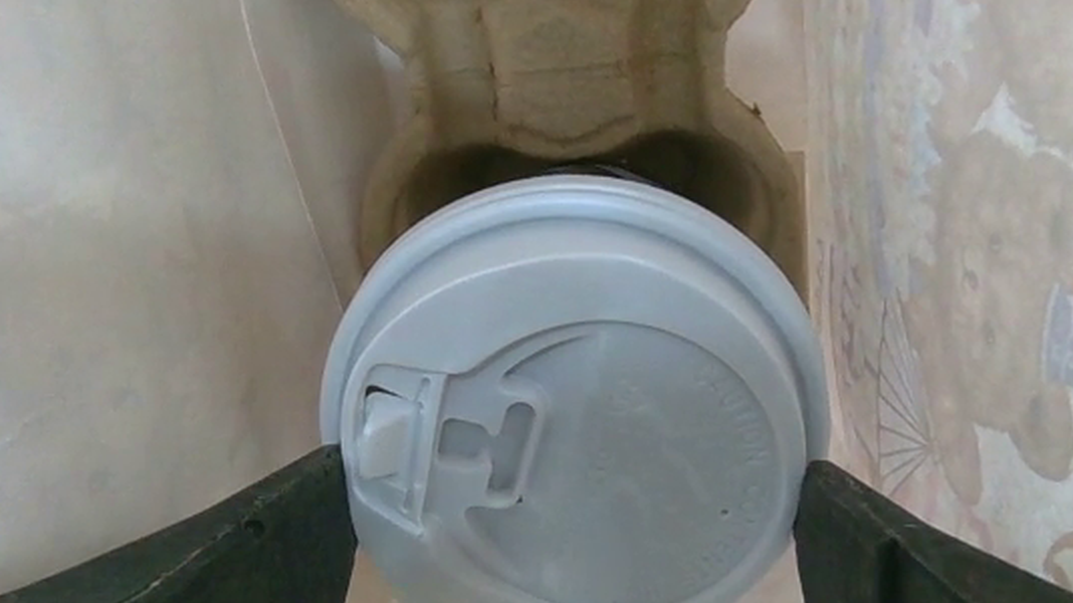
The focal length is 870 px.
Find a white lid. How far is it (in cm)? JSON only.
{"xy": [577, 403], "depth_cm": 13.7}
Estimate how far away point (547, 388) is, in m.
0.137
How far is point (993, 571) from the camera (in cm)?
9.4
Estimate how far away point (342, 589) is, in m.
0.141
